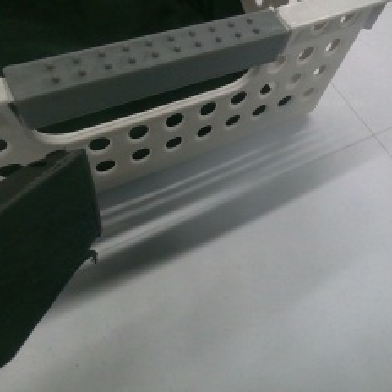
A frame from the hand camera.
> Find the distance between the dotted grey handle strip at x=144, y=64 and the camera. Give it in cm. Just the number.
9.6
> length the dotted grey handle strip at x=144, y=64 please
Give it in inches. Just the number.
3.1
